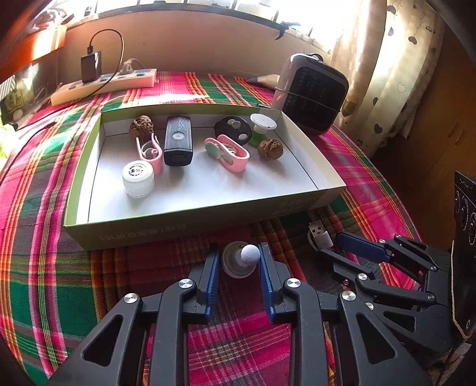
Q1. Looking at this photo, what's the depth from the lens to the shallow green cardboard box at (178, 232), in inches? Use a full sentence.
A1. Seen from the camera, the shallow green cardboard box at (178, 232) lies at a depth of 4.7 inches.

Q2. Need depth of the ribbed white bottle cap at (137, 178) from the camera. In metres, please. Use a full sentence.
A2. In this image, the depth of the ribbed white bottle cap at (137, 178) is roughly 0.125 metres.

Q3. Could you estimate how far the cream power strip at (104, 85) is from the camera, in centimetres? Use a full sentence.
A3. The depth of the cream power strip at (104, 85) is 23.0 centimetres.

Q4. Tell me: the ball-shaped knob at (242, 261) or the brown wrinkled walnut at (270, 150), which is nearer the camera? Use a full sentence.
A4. From the camera's viewpoint, the closer of the ball-shaped knob at (242, 261) and the brown wrinkled walnut at (270, 150) is the ball-shaped knob.

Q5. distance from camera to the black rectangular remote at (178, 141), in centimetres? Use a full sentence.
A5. The range from the camera to the black rectangular remote at (178, 141) is 15.8 centimetres.

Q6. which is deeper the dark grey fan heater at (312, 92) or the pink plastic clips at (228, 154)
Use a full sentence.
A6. Of the dark grey fan heater at (312, 92) and the pink plastic clips at (228, 154), the one with the larger depth is the dark grey fan heater.

